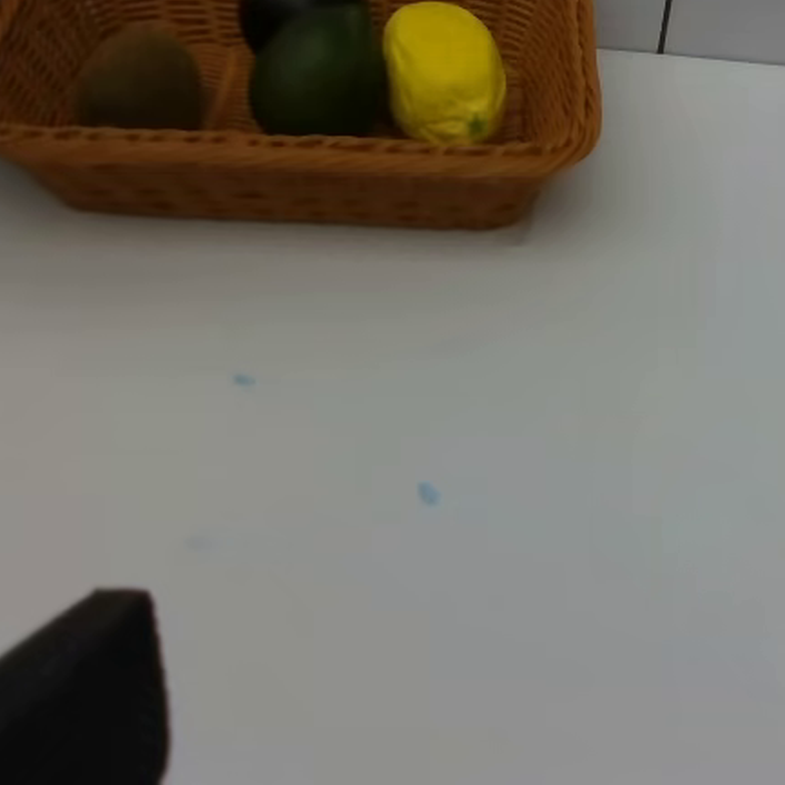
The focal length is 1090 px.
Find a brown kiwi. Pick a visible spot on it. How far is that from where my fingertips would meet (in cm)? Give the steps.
Where the fingertips would meet: at (585, 638), depth: about 12.0 cm
Brown kiwi: at (140, 82), depth: about 52.8 cm
Ahead = object depth - fingertip depth = 52.8 - 12.0 = 40.8 cm
Right of the fingertips: about -19.7 cm
Down from the fingertips: about -16.3 cm
Total distance = sqrt(ahead^2 + right^2 + down^2) = sqrt(40.8^2 + (-19.7)^2 + (-16.3)^2) = 48.1 cm
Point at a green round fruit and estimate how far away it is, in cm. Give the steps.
Pixel: (318, 77)
Opposite edges: (252, 70), (383, 70)
Apparent span = 383 - 252 = 131 px
True span: about 6.3 cm
Distance = focal length * true span / apparent span = 1090 * 6.3 / 131 = 52.4 cm
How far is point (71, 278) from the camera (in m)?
0.52
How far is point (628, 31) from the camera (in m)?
0.69
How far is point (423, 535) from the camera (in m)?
0.44
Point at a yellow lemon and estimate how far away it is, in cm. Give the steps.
Pixel: (446, 73)
Opposite edges: (391, 80), (502, 65)
Apparent span = sqrt((502 - 391)^2 + (80 - 65)^2) = 112 px
True span: about 5.8 cm
Distance = focal length * true span / apparent span = 1090 * 5.8 / 112 = 56.4 cm
